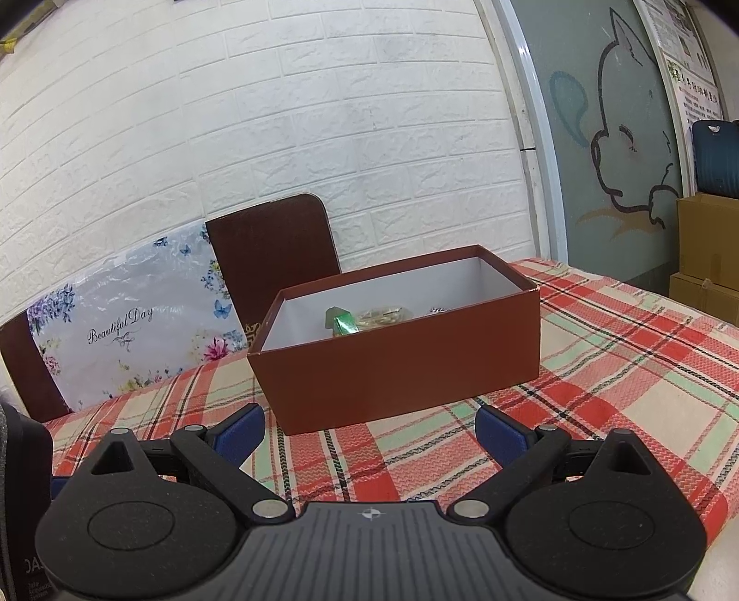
Which is the more distant of the brown box @ [407, 365] and point [214, 315]? Answer in a sentence.
Answer:
Point [214, 315] sits farther back.
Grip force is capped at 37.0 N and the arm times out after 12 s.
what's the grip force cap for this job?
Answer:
37.0 N
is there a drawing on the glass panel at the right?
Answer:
Yes, there's a cartoon-like animal outline on it.
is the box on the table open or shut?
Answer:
It's open at the top, with a few items visible inside.
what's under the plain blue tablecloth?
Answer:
The tablecloth isn't plain blue, it's a plaid of red, green, cream and black, and what's under it can't be seen.
Say the depth of point [271, 53]. Answer in a sentence.
Answer:
The camera is 47 cm from point [271, 53].
How far back from the lens is point [655, 306]? Answer in a sentence.
Answer:
The depth is 37 cm.
Using depth, how far is point [655, 306] from the brown box @ [407, 365]? Answer in a sentence.
Answer:
My estimate is 38 cm.
